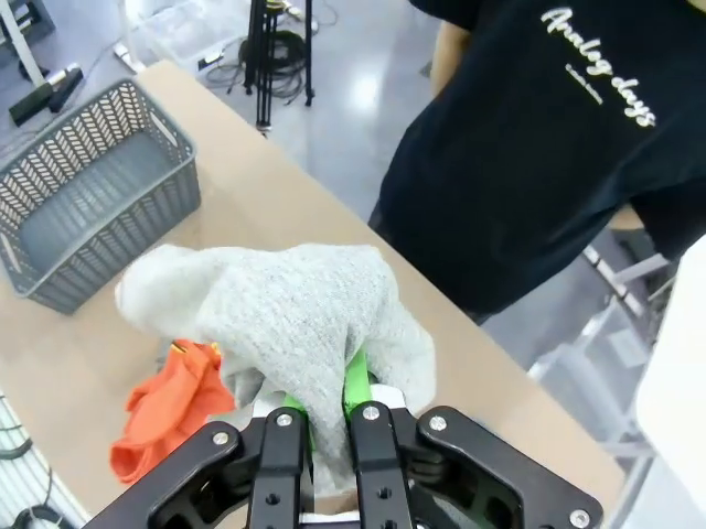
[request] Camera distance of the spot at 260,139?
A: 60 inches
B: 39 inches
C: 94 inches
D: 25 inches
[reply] D
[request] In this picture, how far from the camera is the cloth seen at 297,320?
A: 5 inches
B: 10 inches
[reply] A
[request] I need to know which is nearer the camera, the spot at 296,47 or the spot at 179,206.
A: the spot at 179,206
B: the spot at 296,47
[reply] A
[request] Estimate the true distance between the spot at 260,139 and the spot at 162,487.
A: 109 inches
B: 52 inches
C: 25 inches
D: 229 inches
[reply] C
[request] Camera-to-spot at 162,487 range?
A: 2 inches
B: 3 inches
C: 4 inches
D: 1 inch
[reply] B
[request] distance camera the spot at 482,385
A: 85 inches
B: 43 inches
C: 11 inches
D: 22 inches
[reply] D
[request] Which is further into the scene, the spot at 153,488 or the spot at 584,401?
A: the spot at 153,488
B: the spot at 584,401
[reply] B
